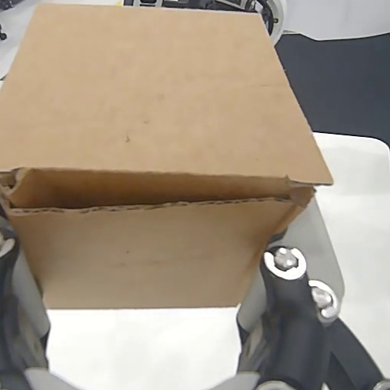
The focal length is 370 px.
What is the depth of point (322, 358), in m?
0.07
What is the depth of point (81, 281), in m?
0.12
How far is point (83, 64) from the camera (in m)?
0.11
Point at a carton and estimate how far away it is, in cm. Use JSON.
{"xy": [138, 114], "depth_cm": 9.5}
